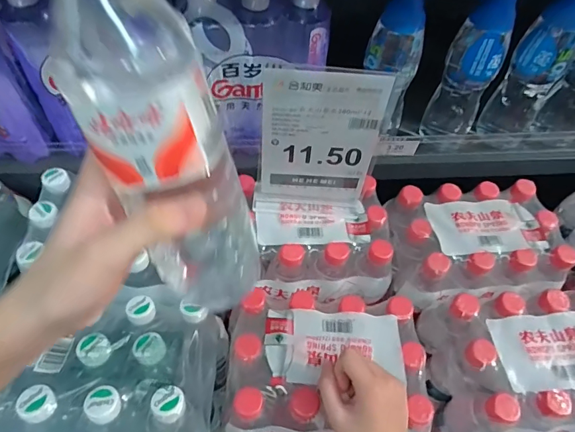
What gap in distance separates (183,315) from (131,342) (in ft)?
0.203

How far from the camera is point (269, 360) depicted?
48.1 centimetres

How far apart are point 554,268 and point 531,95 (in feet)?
0.824

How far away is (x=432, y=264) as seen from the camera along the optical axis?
570 mm

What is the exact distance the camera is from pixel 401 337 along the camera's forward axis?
0.508 m

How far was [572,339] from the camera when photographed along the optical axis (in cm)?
51.4

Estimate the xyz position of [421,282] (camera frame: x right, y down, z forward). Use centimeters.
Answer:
(19.1, 9.5, 60.7)

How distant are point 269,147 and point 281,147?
0.016 m

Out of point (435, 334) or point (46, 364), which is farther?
point (435, 334)

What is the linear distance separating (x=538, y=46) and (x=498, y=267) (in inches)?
11.55

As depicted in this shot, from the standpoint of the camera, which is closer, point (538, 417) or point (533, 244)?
point (538, 417)

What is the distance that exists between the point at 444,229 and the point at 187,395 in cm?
39.4

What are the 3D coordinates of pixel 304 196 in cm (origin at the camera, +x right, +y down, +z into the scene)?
(2.4, -2.8, 60.6)

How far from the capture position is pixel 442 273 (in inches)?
22.01

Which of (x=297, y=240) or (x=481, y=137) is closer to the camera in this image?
(x=297, y=240)

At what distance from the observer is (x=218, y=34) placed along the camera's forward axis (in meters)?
0.483

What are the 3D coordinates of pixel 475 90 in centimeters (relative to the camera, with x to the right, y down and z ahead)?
(26.0, -17.3, 59.0)

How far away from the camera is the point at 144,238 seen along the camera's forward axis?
0.211 m

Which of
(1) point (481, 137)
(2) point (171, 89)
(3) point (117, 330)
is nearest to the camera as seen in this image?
(2) point (171, 89)

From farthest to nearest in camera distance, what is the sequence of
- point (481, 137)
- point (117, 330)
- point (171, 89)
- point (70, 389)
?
point (481, 137), point (117, 330), point (70, 389), point (171, 89)

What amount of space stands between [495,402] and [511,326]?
0.322ft

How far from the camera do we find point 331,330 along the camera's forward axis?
20.02 inches

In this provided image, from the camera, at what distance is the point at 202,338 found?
1.612ft
